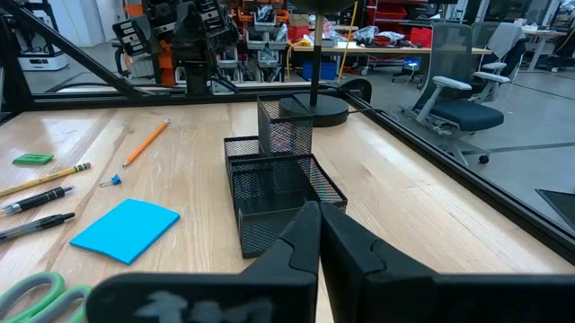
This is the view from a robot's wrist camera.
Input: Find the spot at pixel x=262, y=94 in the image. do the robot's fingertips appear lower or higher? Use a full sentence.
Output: In the image, the robot's fingertips appear lower than the spot at pixel x=262, y=94.
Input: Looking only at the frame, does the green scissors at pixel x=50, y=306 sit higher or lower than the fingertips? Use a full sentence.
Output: The green scissors at pixel x=50, y=306 is lower in the frame.
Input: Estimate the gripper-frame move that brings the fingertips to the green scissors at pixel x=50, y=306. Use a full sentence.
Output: The hand-frame displacement from the fingertips to the green scissors at pixel x=50, y=306 is 19.0 cm left, 12.2 cm down and 6.8 cm forward.
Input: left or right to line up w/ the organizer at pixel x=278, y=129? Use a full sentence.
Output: Relative to my fingers, the organizer at pixel x=278, y=129 is on my left.
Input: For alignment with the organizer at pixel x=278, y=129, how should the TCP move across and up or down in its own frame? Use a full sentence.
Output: The in-plane displacement from the gripper axis to the organizer at pixel x=278, y=129 amounts to 2.2 cm left and 2.8 cm down.
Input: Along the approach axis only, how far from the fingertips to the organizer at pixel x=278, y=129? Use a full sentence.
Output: The organizer at pixel x=278, y=129 lies ahead of the gripper tips, along the gripper axis, by 24.0 cm.
